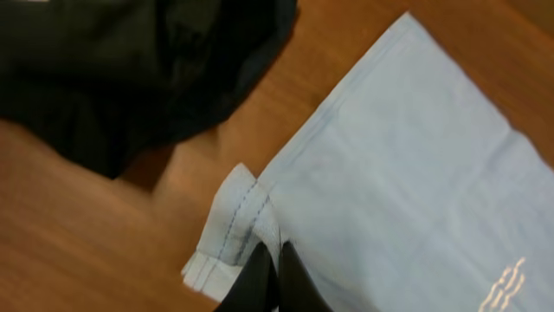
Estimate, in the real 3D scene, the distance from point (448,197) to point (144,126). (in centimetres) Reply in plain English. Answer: In the real scene, point (448,197) and point (144,126) are separated by 28.4 centimetres, point to point.
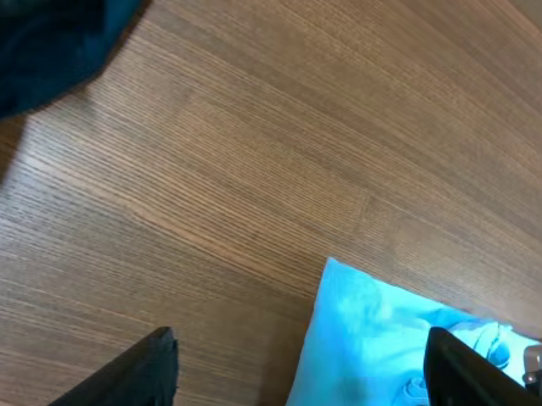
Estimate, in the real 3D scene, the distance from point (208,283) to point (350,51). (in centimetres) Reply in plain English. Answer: In the real scene, point (208,283) and point (350,51) are separated by 22.4 centimetres, point to point.
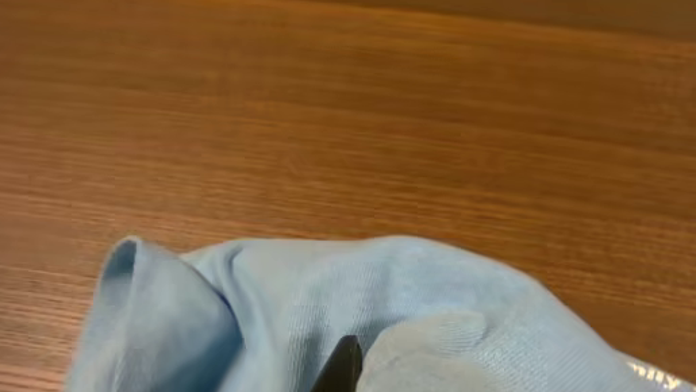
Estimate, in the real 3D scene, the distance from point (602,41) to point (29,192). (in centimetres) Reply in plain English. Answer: In the real scene, point (602,41) and point (29,192) are separated by 30.8 centimetres, point to point.
